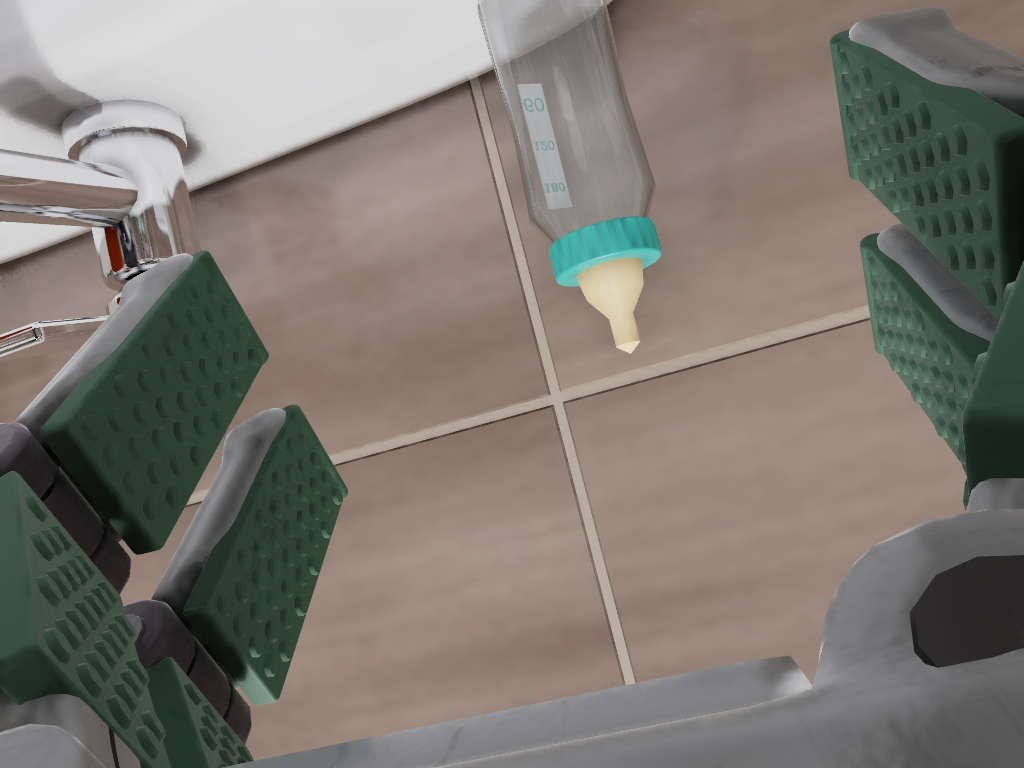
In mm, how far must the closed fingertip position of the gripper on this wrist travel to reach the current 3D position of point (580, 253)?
215

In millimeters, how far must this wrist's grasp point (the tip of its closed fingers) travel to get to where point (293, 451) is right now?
47

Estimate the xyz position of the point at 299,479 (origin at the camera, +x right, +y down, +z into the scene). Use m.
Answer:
(-0.035, 0.016, 0.141)

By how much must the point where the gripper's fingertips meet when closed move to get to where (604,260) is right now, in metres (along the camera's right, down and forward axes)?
(0.030, -0.039, 0.211)

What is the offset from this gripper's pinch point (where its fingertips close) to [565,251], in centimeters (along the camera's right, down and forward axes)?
(1.5, -4.3, 21.4)

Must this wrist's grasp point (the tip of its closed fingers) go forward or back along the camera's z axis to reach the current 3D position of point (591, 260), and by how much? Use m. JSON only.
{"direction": "forward", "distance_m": 0.207}

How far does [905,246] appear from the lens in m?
0.120

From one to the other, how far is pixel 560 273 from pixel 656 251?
0.039m

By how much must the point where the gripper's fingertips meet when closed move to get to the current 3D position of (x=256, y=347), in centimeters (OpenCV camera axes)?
(-4.6, 0.3, 0.9)

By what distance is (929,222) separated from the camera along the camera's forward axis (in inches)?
3.75

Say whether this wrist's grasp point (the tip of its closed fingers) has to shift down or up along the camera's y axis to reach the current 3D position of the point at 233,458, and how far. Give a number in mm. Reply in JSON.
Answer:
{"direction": "down", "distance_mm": 21}

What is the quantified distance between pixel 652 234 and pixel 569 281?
1.55 inches

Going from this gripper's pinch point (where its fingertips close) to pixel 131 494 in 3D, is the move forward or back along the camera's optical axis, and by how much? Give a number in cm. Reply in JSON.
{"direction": "back", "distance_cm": 2.7}

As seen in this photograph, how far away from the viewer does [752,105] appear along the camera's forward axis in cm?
39.5

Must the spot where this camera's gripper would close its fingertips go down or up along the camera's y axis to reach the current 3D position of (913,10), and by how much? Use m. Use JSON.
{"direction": "up", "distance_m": 0.037}

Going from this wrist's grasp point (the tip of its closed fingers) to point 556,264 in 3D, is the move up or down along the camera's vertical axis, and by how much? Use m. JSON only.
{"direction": "up", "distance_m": 0.039}

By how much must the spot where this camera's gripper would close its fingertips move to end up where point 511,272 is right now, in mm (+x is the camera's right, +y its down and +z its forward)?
(-6, -46, 297)

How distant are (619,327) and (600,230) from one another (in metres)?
0.040

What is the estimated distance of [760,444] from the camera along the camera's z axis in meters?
0.389

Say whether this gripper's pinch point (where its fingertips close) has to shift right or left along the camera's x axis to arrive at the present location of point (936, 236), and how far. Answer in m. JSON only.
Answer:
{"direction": "right", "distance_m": 0.041}
